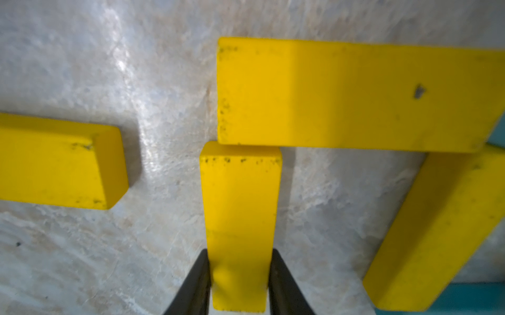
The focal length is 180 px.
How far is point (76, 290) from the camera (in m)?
0.12
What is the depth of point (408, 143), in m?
0.06
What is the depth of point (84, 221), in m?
0.09
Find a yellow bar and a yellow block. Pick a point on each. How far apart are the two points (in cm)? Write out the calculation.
Yellow bar: at (302, 93), depth ≈ 5.5 cm
Yellow block: at (64, 166), depth ≈ 6.3 cm
Offset in the image plane ≈ 8.5 cm
Depth offset = 6.3 - 5.5 = 0.8 cm
Distance = √(offset in the image plane² + depth offset²) = √(8.5² + 0.8²) = 8.5 cm
